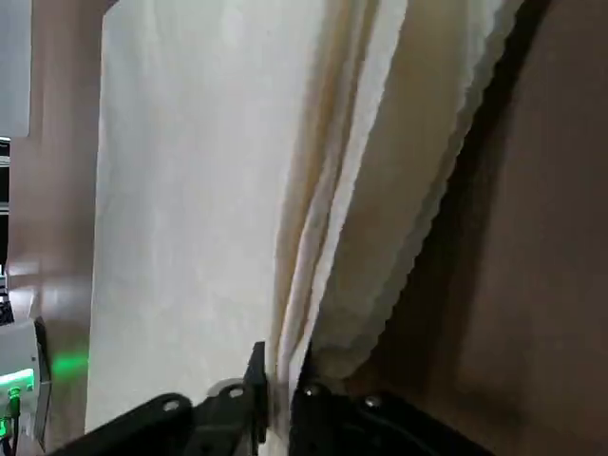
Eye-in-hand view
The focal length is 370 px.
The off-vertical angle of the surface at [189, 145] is 90 degrees.
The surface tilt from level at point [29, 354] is 87 degrees.
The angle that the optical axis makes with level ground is 44 degrees.
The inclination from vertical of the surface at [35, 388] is 17 degrees.
